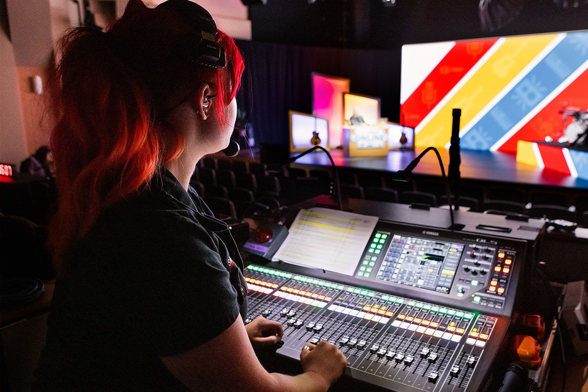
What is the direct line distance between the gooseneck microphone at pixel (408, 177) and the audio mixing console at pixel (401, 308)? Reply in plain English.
A straight line from the gooseneck microphone at pixel (408, 177) to the audio mixing console at pixel (401, 308) would be 422mm long.

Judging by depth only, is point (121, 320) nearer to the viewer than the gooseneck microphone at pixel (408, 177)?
yes

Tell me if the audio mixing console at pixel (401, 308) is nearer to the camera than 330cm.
yes

